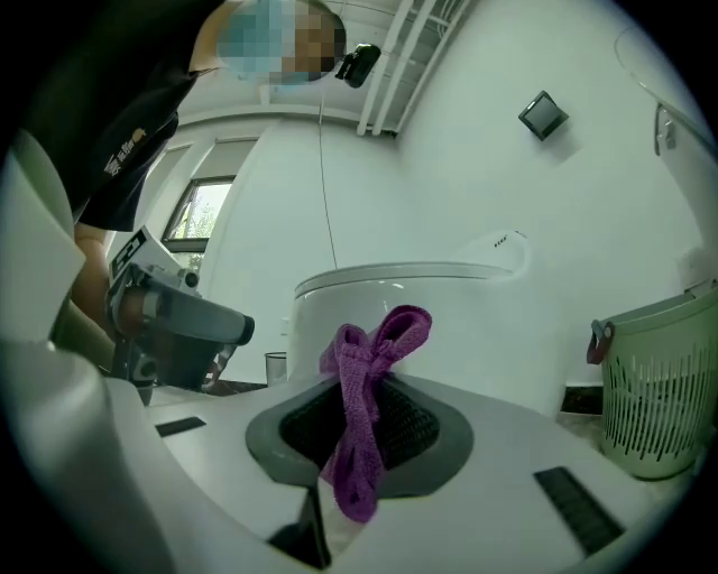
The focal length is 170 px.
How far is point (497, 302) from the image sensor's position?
180 millimetres

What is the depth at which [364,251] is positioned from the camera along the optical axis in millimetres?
1160

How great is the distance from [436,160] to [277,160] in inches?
53.88

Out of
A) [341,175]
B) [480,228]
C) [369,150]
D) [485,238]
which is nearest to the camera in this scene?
[485,238]

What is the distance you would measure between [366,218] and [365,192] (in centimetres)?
29.3

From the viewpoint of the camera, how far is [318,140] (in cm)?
143.3

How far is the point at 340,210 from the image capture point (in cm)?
121.7

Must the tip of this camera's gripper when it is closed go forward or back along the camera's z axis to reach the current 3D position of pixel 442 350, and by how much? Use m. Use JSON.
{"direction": "forward", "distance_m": 0.041}

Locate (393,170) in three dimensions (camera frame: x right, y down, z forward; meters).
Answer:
(0.328, -1.222, 1.533)

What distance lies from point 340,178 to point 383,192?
395 millimetres

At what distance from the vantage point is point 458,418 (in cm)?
5.0

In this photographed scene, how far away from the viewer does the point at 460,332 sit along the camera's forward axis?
6.62 inches

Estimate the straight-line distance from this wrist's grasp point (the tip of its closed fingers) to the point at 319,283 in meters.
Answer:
0.118

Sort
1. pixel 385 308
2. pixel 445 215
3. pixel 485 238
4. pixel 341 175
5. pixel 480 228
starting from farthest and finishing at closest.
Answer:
pixel 341 175 → pixel 445 215 → pixel 480 228 → pixel 485 238 → pixel 385 308

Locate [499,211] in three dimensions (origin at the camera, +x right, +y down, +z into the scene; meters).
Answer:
(0.669, -0.375, 0.642)

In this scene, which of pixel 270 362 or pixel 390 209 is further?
pixel 390 209

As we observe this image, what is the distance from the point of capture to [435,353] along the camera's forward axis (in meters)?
0.147

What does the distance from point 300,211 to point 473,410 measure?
133.8 cm

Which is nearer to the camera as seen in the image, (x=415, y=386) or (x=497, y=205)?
(x=415, y=386)

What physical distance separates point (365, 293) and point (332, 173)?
155.8 centimetres

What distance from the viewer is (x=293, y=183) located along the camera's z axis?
1193 mm

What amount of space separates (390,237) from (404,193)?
0.576m

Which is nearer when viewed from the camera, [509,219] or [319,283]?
[319,283]

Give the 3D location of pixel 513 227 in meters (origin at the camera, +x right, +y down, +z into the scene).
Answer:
(0.680, -0.277, 0.583)

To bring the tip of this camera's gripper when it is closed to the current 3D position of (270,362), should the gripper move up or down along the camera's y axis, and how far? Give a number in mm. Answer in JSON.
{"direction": "down", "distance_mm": 267}

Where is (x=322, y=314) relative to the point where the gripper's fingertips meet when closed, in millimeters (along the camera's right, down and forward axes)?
(-37, -24, 79)

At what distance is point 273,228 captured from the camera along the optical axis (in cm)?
104.6
